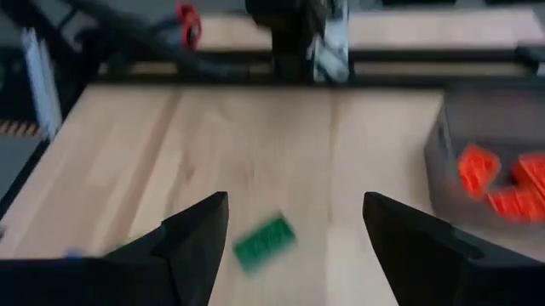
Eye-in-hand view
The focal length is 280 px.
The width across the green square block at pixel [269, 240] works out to 0.031 m.
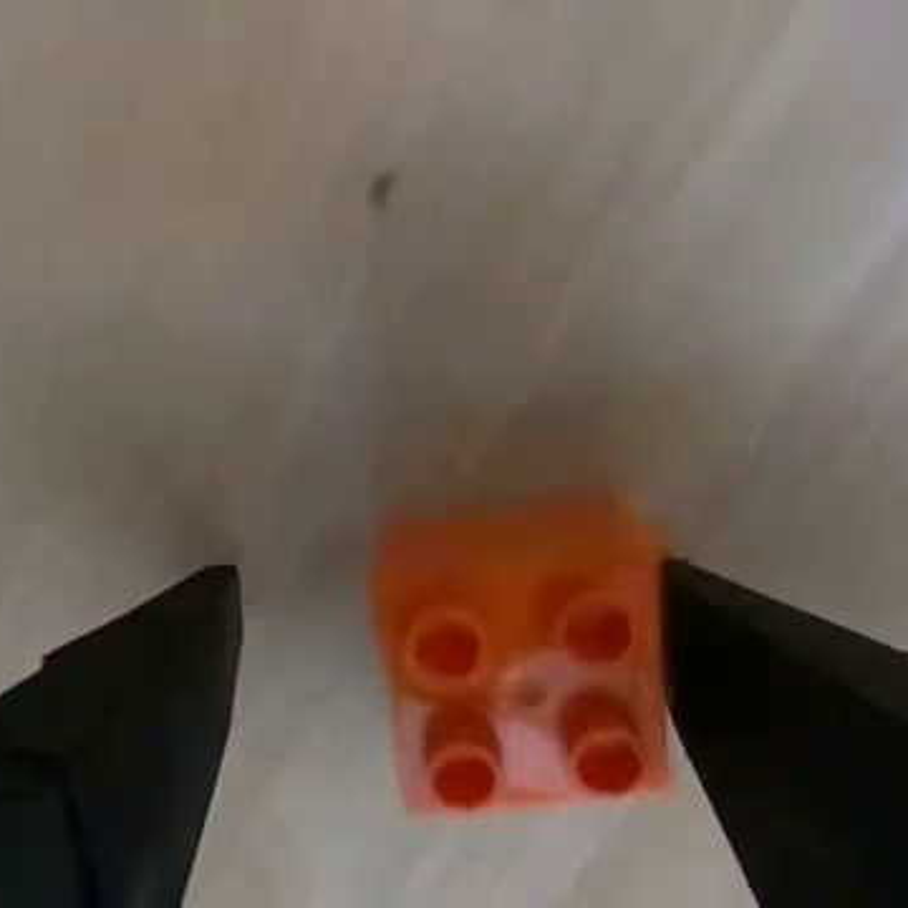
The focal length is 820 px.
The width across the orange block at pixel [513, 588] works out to 0.029 m.
